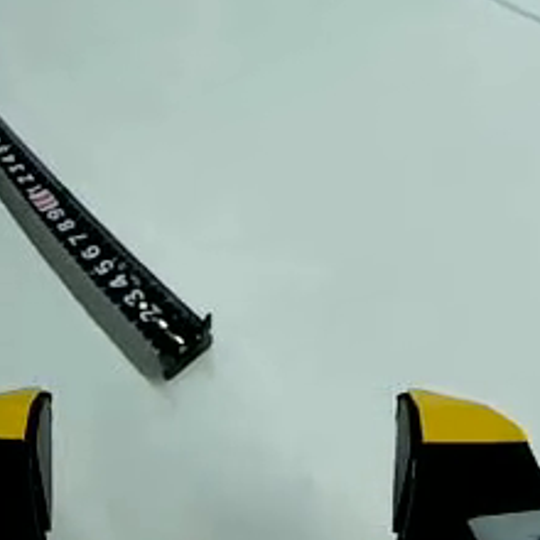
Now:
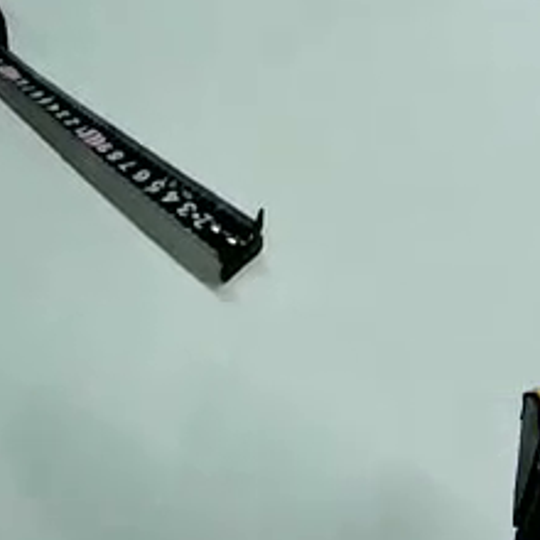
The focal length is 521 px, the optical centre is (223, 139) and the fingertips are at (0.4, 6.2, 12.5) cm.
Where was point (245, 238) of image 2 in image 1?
[192, 338]
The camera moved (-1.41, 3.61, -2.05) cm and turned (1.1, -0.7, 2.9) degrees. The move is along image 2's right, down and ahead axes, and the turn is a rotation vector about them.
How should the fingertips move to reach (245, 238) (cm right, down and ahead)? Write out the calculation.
Same point in image 1: (192, 338)
Lens distortion: small
Without the rotation = (192, 338) rotated by (-1.1, 0.7, -2.9) degrees = (209, 351)
Shift in y = 351 - 238 = 113 px
Pixels from centre = 351 - 139 = 212 px
Depth = (focal length · move down - pixels from centre · move ahead) / shift = (521 · 3.61 - 212 · (-2.05)) / 113 = (1880.81 - (-434.6)) / 113 = 2315.41 / 113 = 20.5 cm
Right of the camera = (x - centre x) · depth / focal length = (245 - 223) · 20.5 / 521 = 0.9 cm
Down from the camera = (y - centre y) · depth / focal length = (238 - 139) · 20.5 / 521 = 3.9 cm
Offset = (right, down, depth) - fingertips = (0.9, 3.9, 20.5) - (0.4, 6.2, 12.5) = (0.5, -2.3, 8.0) cm
Between the fingers? no
